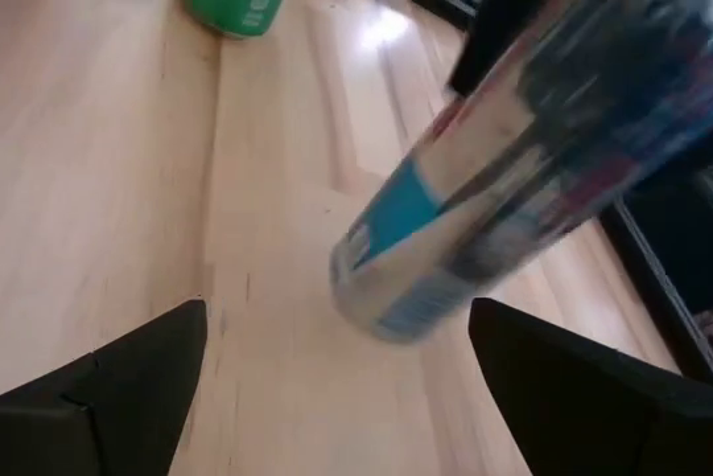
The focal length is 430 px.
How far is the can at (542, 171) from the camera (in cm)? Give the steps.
Actual span ≈ 4.5 cm
Edges: (481, 83), (578, 223)
Apparent span = √((578 - 481)² + (223 - 83)²) = 170 px
Depth = focal length × actual span / apparent span = 430 × 4.5 / 170 = 11.4 cm
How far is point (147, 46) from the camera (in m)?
0.234
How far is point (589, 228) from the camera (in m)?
0.399
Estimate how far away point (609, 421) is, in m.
0.064
